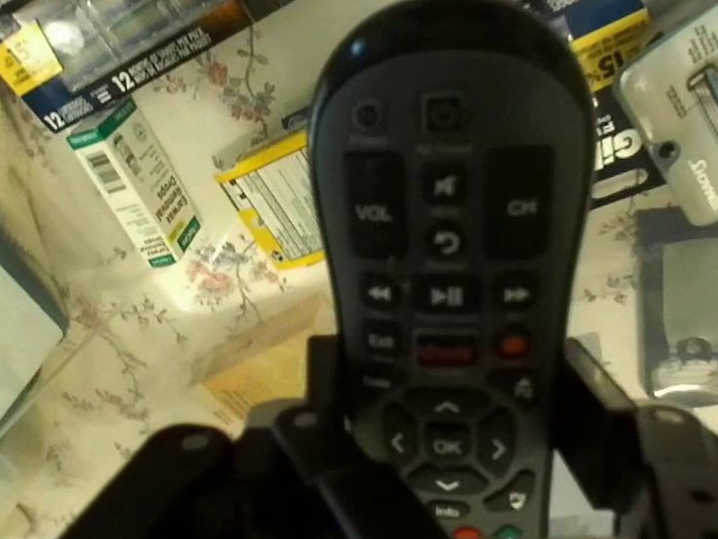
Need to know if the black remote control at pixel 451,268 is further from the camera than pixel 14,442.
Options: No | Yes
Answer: No
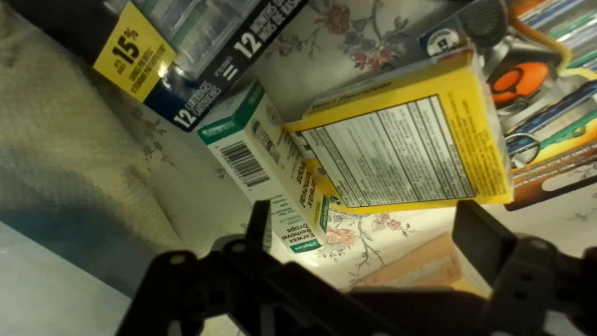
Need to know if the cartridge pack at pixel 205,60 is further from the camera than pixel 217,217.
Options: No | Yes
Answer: No
